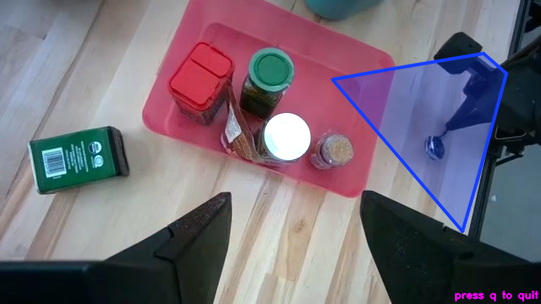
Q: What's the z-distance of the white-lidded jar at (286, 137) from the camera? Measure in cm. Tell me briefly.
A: Around 26 cm.
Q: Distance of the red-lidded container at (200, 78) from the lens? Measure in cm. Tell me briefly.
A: Approximately 27 cm.
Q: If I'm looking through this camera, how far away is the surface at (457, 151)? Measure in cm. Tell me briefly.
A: Roughly 42 cm from the viewpoint.
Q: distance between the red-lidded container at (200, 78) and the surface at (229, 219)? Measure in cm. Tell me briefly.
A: Around 21 cm, point to point.
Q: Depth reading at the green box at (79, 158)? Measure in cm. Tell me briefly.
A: Roughly 29 cm.
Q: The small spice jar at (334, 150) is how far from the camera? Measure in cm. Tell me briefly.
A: About 32 cm.
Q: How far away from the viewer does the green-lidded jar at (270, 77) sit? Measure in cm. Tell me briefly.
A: Around 26 cm.
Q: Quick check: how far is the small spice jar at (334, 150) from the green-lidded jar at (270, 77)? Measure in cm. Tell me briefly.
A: Around 12 cm.
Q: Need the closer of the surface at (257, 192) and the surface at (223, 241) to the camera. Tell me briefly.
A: the surface at (223, 241)
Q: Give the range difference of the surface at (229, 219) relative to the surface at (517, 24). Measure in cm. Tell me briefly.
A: About -37 cm.
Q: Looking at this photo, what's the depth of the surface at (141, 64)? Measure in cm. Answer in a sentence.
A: Its depth is about 34 cm.
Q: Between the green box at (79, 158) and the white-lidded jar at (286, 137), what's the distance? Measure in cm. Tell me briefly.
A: ~22 cm
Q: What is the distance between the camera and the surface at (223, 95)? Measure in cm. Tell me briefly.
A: About 32 cm from the camera.
